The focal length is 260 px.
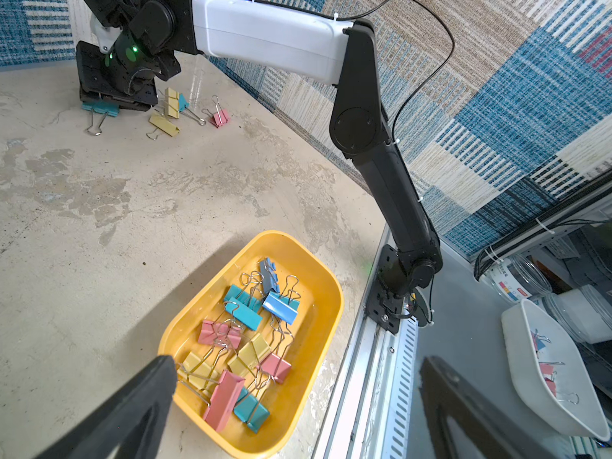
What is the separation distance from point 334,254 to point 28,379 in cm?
43.8

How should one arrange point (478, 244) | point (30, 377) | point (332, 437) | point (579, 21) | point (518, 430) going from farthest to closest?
point (478, 244), point (579, 21), point (332, 437), point (30, 377), point (518, 430)

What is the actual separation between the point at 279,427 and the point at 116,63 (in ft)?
1.53

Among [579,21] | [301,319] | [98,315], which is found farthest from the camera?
[579,21]

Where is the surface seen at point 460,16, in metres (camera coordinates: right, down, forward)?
(0.303, -0.392, 0.500)

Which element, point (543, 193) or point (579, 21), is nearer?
point (579, 21)

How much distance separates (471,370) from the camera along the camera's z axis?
0.52 meters

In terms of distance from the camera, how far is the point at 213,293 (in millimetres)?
330

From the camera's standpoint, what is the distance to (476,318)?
621mm

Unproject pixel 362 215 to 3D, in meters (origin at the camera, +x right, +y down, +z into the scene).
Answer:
(0.140, -0.034, 0.650)

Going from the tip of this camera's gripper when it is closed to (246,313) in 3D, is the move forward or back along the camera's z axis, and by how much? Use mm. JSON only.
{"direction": "forward", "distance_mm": 250}

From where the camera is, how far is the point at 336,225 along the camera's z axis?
1.911ft

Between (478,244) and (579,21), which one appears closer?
(579,21)

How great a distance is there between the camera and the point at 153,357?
0.29 metres

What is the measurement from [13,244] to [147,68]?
25.4 centimetres

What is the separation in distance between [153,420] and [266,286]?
31.7 cm

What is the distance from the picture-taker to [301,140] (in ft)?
2.35

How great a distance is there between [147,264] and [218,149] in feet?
0.92

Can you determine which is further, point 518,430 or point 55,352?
point 55,352

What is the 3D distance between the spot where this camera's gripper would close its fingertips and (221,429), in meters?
0.25

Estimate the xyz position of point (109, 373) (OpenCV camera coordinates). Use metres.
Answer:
(-0.207, 0.142, 0.270)

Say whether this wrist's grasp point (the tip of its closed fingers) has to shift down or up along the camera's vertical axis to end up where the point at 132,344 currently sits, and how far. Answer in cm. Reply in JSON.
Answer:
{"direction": "down", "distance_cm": 7.5}

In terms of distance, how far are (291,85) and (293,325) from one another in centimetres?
61.1

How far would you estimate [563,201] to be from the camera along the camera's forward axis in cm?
58.8

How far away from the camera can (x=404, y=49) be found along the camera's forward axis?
56.3cm

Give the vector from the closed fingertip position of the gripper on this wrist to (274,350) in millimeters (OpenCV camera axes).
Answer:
(-42, 109, 264)

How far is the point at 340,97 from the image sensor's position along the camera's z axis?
306 millimetres
